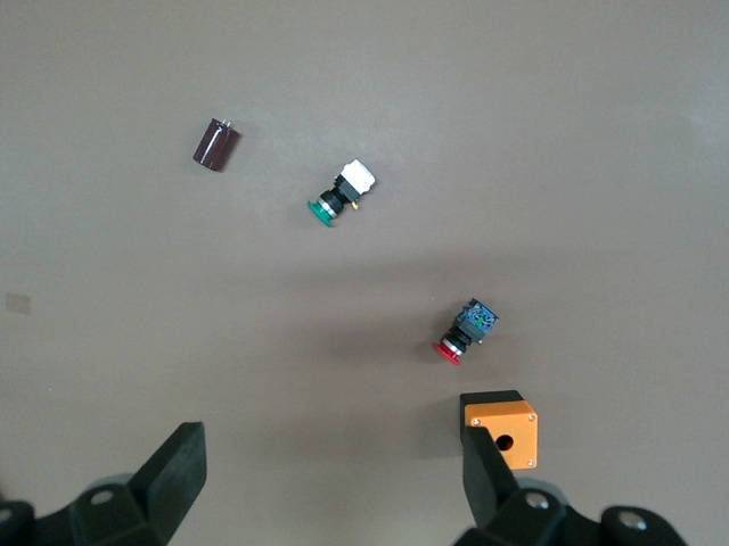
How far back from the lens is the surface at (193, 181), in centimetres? Approx. 51.5 centimetres
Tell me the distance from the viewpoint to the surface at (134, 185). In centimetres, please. Approx. 51.5 centimetres
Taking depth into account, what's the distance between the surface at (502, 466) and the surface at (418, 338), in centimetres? Approx. 43.5 centimetres
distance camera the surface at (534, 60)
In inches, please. Approx. 19.4 inches
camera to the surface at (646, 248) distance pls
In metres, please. Approx. 0.533 metres
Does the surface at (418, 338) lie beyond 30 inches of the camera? No
